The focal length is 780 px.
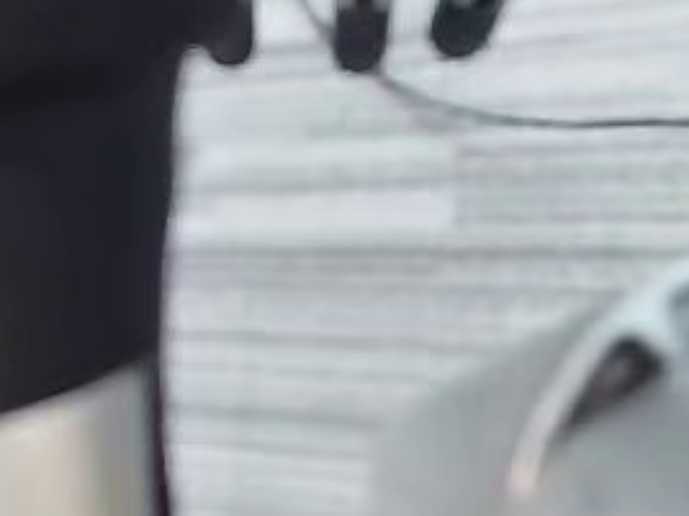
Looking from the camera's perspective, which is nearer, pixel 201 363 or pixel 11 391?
pixel 11 391

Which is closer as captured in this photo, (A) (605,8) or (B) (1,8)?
(B) (1,8)

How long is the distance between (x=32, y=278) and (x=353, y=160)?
60.8cm

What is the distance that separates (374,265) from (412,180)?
7.5 cm

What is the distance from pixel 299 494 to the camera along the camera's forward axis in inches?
24.43

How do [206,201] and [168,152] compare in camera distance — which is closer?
[168,152]

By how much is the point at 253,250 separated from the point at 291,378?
0.114 m

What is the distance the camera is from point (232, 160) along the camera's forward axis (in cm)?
68.0

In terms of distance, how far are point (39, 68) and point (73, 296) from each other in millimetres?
15

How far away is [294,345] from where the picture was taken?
2.100ft

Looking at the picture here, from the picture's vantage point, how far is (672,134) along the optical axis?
1.888 feet

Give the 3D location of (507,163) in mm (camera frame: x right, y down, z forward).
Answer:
(122, -73, 608)

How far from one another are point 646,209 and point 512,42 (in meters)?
0.162

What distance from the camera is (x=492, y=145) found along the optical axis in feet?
2.010

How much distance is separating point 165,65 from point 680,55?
0.596 m

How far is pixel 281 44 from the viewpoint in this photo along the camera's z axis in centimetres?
68.1

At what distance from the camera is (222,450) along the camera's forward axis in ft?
2.116

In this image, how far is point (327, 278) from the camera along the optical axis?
639mm

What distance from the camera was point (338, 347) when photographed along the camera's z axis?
62.9cm

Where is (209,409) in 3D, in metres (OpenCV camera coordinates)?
(-0.116, 0.129, 0.655)

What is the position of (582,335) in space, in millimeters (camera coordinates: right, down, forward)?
(54, 17, 187)
